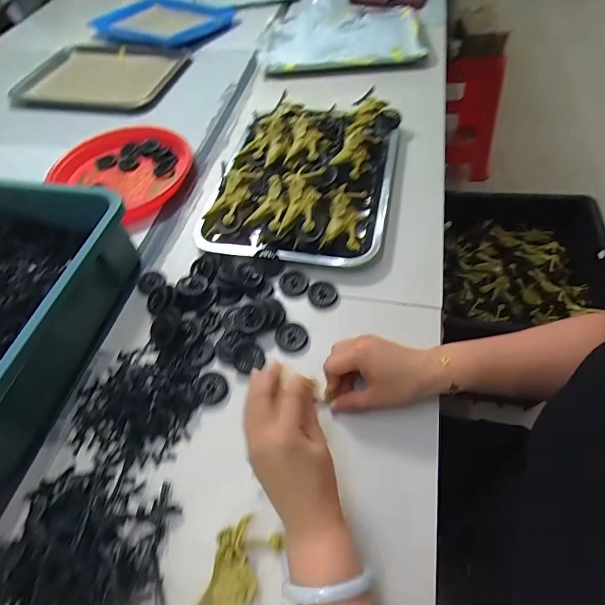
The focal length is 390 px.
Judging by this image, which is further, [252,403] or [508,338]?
[508,338]

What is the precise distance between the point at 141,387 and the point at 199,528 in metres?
0.15

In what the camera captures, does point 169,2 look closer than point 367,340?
No

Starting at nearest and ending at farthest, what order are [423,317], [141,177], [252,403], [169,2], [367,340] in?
[252,403] → [367,340] → [423,317] → [141,177] → [169,2]

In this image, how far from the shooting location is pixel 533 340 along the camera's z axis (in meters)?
0.37

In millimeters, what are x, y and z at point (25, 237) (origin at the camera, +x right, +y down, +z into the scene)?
(-376, -88, 526)

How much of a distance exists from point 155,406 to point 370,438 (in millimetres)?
217

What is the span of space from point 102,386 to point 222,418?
14.7 centimetres

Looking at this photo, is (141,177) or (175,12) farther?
(175,12)

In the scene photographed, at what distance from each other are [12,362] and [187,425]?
0.603ft

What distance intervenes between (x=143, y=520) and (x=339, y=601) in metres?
0.20

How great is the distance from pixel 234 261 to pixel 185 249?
0.08m

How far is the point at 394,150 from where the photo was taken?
618mm

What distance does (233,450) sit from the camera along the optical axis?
0.39 meters

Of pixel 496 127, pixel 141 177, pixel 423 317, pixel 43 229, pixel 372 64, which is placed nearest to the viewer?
pixel 423 317

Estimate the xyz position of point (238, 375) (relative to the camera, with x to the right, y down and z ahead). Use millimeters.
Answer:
(-71, 81, 428)

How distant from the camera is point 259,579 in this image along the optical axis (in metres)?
0.32

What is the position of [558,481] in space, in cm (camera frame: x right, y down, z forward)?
(18.6, 13.0, 28.0)

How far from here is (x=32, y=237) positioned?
0.53 metres

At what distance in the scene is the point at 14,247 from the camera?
0.52 metres

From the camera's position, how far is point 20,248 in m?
0.52

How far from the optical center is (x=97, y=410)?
0.42 metres

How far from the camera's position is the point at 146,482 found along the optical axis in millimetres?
373
